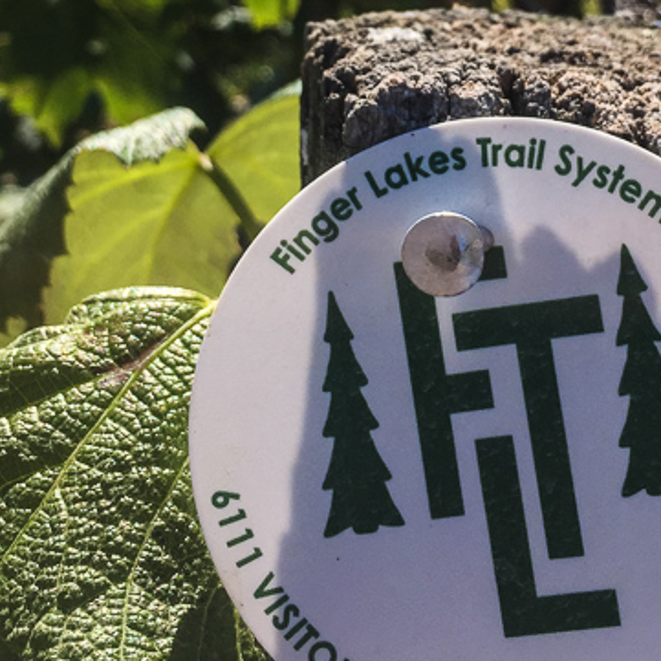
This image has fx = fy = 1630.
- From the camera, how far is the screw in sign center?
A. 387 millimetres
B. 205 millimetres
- B
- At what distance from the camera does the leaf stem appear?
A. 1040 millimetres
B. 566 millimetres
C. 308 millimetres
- C
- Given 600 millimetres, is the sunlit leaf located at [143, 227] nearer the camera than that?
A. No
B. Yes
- B
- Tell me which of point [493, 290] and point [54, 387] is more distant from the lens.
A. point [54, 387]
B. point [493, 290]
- A
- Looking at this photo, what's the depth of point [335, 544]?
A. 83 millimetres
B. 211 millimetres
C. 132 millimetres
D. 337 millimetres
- B
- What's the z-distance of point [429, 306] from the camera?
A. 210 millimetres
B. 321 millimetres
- A
